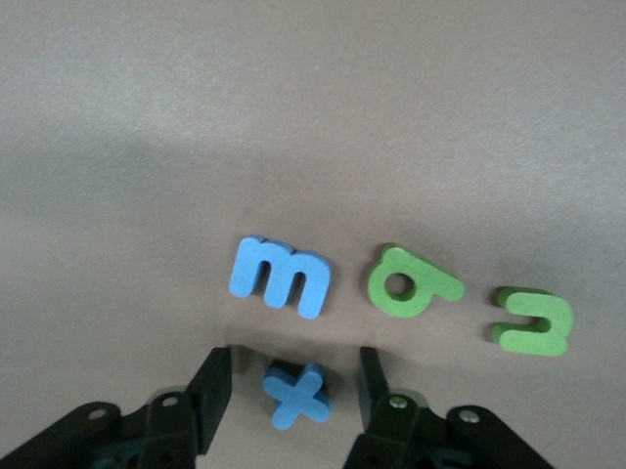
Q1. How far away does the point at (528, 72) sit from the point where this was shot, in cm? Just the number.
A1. 13

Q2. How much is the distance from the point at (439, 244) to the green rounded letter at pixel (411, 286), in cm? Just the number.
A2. 2

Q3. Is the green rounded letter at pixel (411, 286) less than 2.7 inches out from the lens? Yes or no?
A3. No.

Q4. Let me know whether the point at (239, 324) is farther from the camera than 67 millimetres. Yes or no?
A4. Yes.

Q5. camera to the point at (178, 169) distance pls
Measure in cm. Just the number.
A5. 15

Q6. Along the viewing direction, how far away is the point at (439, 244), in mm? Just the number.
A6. 143

